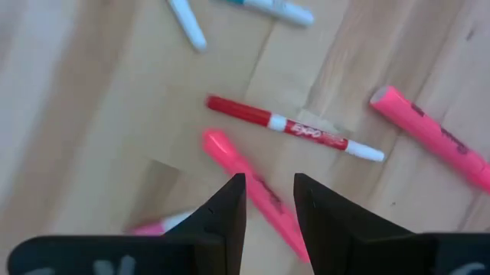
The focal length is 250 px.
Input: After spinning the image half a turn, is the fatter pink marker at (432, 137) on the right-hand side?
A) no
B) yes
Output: A) no
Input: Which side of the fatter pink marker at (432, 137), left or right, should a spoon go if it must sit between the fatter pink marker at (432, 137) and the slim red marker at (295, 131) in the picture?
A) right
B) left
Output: B) left
